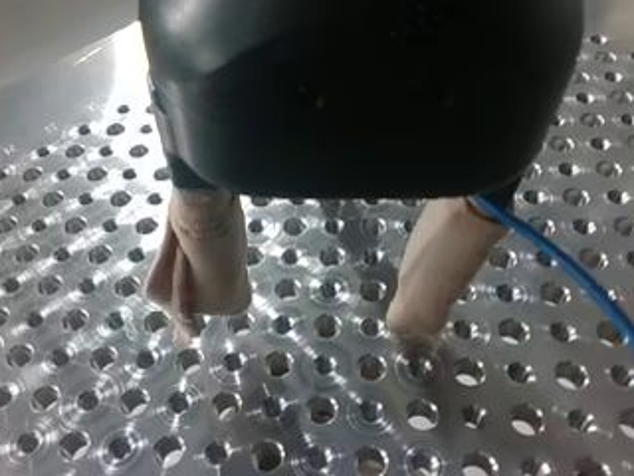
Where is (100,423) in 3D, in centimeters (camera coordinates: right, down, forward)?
(-6.4, 5.5, 17.5)

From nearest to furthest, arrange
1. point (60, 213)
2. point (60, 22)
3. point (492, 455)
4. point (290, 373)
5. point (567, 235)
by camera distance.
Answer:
point (492, 455) < point (290, 373) < point (567, 235) < point (60, 213) < point (60, 22)

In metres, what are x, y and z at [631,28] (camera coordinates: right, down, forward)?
(0.143, -0.095, 0.284)

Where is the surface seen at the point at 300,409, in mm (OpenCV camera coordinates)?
(-5, 50, 173)

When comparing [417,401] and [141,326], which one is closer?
[417,401]

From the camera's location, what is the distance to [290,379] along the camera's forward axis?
0.589 ft

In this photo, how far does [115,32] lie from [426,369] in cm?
24.5

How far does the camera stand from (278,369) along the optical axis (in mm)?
184

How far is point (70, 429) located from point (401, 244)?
0.121 m

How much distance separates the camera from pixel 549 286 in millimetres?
196

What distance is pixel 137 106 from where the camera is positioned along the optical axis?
27.5 centimetres

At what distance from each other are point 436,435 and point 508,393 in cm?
2.4

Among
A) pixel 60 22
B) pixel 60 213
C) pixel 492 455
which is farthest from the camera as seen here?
pixel 60 22

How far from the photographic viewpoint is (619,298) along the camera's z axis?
0.191 meters

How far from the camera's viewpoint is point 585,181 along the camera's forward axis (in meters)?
0.224

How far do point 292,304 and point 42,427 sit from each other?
8.4 centimetres

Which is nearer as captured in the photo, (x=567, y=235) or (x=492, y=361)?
(x=492, y=361)

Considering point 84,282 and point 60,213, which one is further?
point 60,213

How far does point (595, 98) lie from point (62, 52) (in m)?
0.255

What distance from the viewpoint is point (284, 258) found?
0.211 m

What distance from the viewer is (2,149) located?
26.3cm

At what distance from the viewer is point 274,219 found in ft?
0.733
